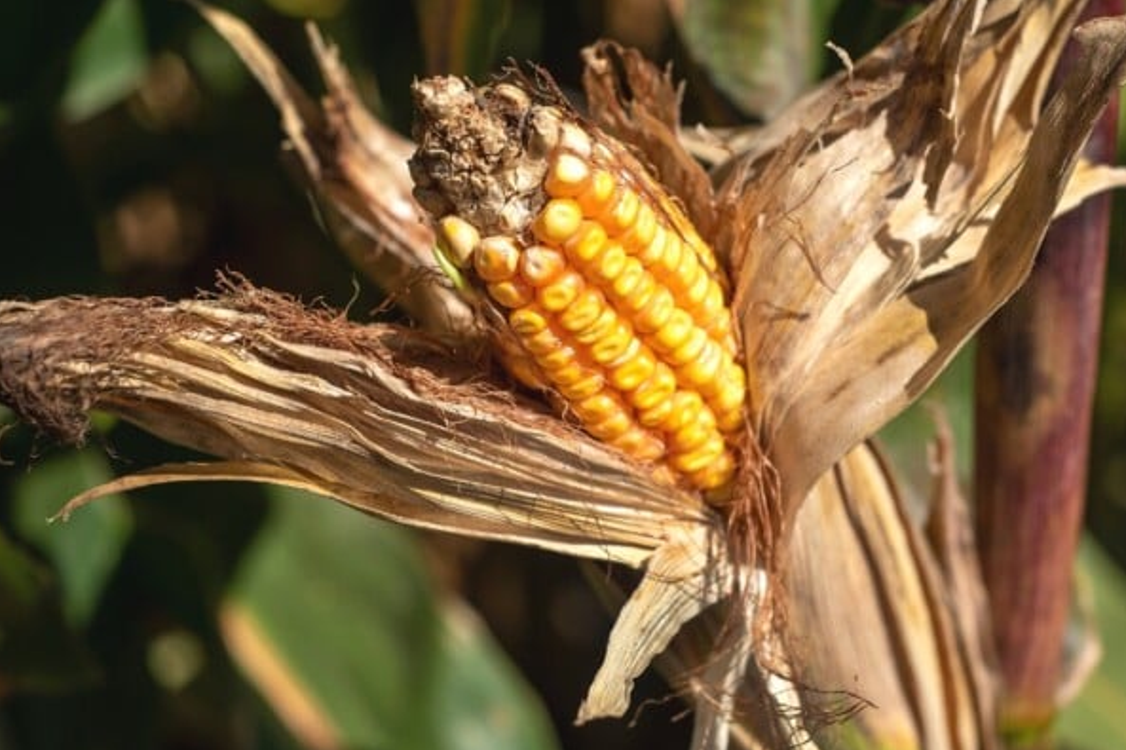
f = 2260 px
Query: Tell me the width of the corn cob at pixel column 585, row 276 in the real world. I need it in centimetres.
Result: 5.2
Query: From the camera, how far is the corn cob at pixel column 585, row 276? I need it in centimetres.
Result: 52.4
